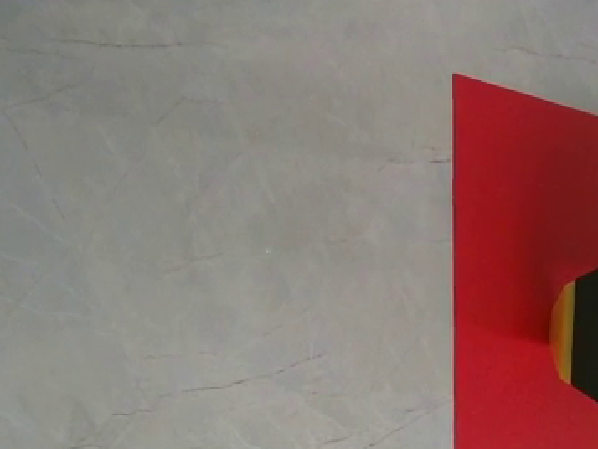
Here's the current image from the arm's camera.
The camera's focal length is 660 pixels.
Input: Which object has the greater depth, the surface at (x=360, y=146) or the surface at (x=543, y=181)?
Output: surface at (x=543, y=181)
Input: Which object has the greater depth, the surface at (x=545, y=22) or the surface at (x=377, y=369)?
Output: surface at (x=545, y=22)
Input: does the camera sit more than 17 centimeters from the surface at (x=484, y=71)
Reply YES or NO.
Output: YES
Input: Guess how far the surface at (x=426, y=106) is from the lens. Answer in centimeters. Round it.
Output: 22
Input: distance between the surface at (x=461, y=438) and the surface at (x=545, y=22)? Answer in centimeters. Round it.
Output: 17
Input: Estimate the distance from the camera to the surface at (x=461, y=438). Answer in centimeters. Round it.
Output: 22
